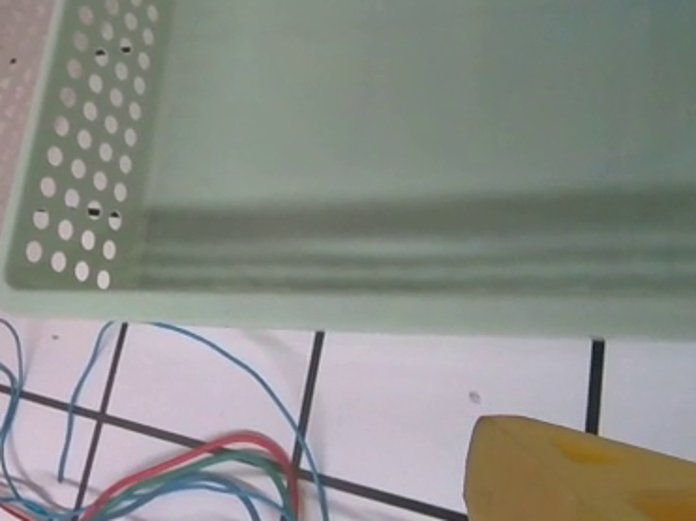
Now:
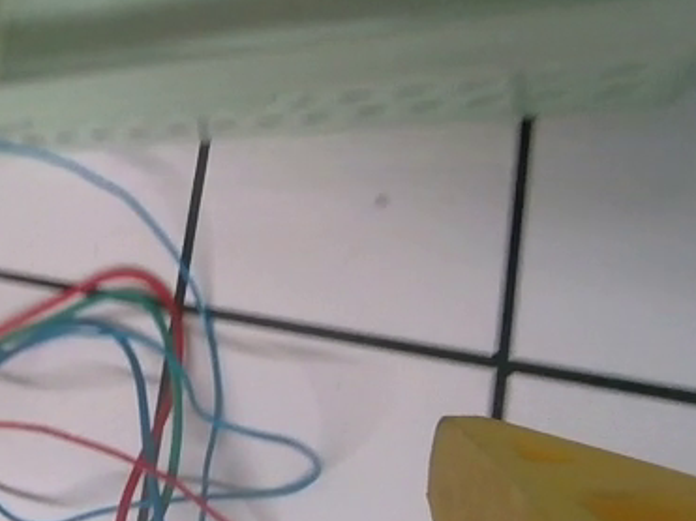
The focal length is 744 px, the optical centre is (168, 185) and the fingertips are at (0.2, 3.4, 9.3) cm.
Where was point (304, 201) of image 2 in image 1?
[407, 390]
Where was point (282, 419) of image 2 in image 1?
out of view
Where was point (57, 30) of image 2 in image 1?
[193, 219]
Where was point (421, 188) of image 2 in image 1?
[508, 389]
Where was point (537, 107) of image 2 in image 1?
[606, 335]
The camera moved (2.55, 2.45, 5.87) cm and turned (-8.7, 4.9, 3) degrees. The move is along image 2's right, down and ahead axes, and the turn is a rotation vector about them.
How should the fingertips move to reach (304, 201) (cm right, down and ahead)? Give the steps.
Match in image 1: (407, 390)
Lens distortion: small
Corrected for the turn = (407, 390) rotated by (8.7, -4.9, -3) degrees = (340, 259)
Shift in y = 259 - 201 = 58 px
Pixels from centre = 259 - 185 = 74 px
Depth = (focal length · move down - pixels from centre · move ahead) / shift = (744 · 2.45 - 74 · 5.87) / 58 = (1822.8 - 434.38) / 58 = 1388.42 / 58 = 23.9 cm
Right of the camera = (x - centre x) · depth / focal length = (304 - 168) · 23.9 / 744 = 4.4 cm
Down from the camera = (y - centre y) · depth / focal length = (201 - 185) · 23.9 / 744 = 0.5 cm
From the fingertips = (right, down, depth) - fingertips = (4.4, 0.5, 23.9) - (0.2, 3.4, 9.3) = (4.2, -2.9, 14.6) cm
Between the fingers? no
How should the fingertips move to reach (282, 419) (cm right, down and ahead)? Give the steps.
Match in image 1: out of view, so can't triangulate
Depth ≈ 22.1 cm
Right of the camera = (x - centre x) · depth / focal length = (282 - 168) · 22.1 / 744 = 3.4 cm
Down from the camera = (y - centre y) · depth / focal length = (419 - 185) · 22.1 / 744 = 7.0 cm
From the fingertips = (right, down, depth) - fingertips = (3.4, 7.0, 22.1) - (0.2, 3.4, 9.3) = (3.2, 3.6, 12.8) cm
Between the fingers? no
